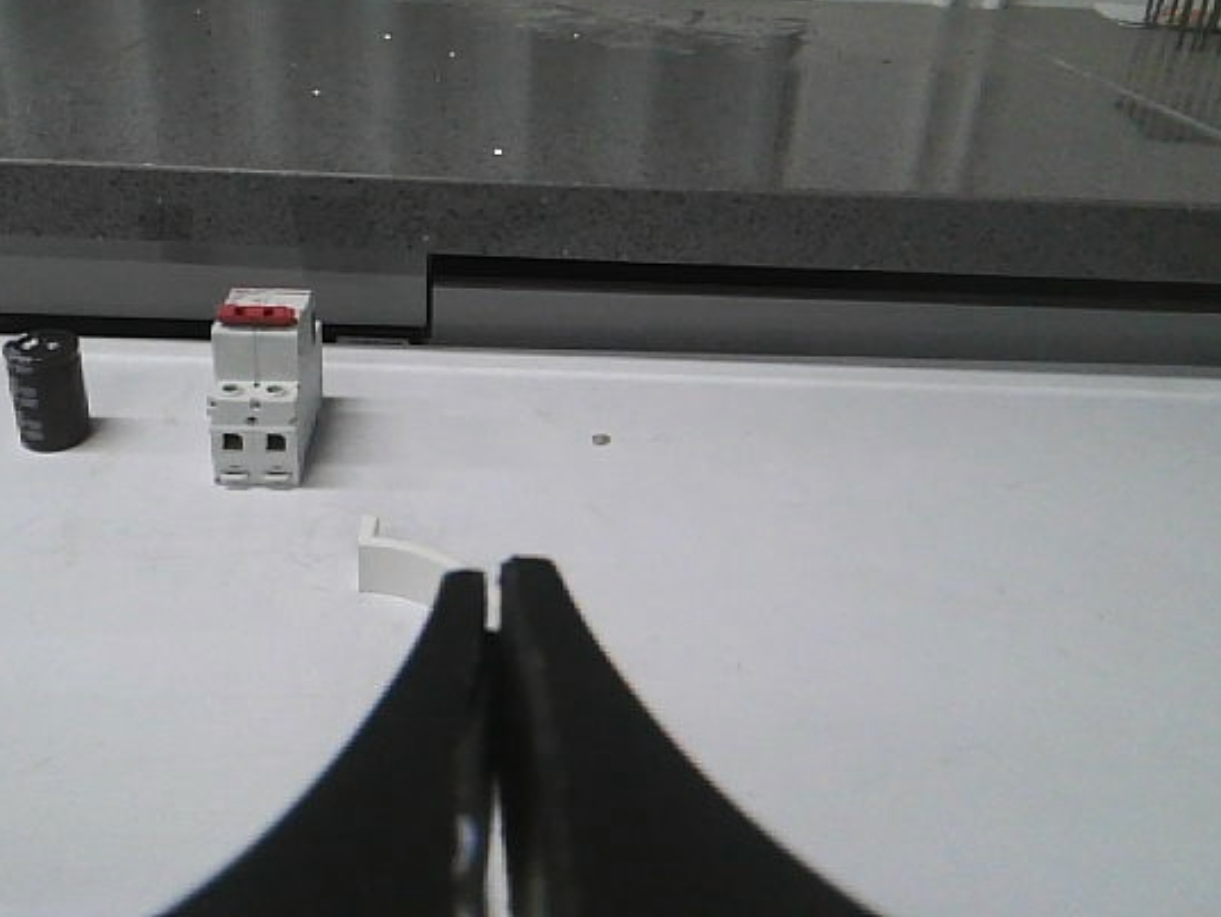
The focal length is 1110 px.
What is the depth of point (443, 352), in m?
0.588
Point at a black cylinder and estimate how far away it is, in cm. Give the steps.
Position in the image: (44, 366)
Endpoints: (38, 333), (57, 449)
Size in pixels = sqrt((57 - 38)**2 + (449 - 333)**2) = 118 px
True size ~ 5.1 cm
Depth = focal length * true size / size in pixels = 1110 * 5.1 / 118 = 48.0 cm
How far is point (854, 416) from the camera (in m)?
0.539
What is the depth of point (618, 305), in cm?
58.5
